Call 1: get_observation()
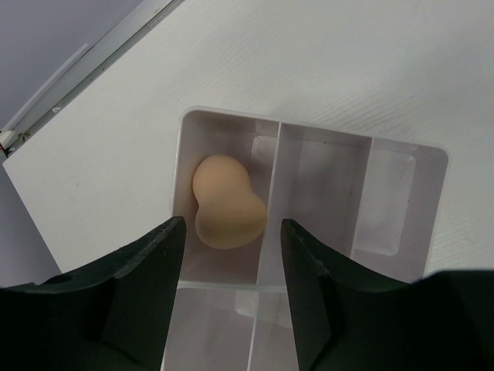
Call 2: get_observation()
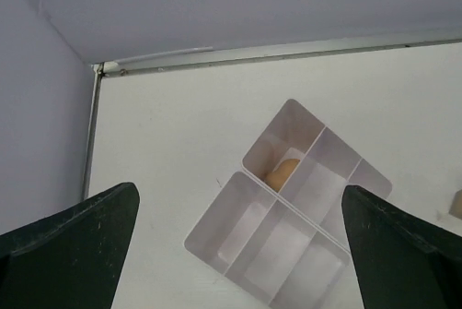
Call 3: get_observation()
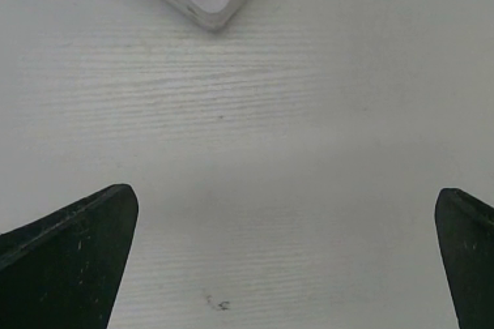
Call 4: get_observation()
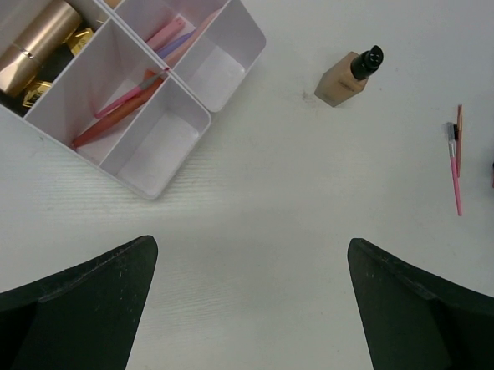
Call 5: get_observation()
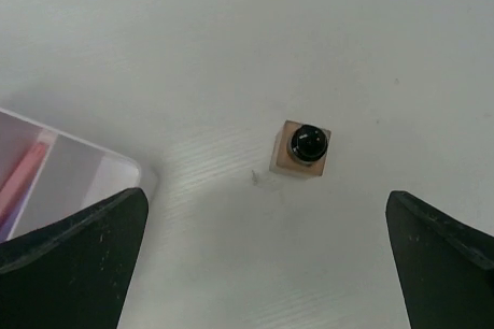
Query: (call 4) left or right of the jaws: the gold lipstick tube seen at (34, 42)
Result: Left
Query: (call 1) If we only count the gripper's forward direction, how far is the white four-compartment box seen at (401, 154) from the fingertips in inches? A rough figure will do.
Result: 4in
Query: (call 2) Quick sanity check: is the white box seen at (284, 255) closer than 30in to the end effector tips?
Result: Yes
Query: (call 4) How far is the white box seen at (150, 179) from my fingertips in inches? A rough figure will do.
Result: 9in
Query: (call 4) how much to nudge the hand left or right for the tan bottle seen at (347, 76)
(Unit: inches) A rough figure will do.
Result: Right 4in
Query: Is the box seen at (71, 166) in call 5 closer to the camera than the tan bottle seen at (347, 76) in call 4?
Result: Yes
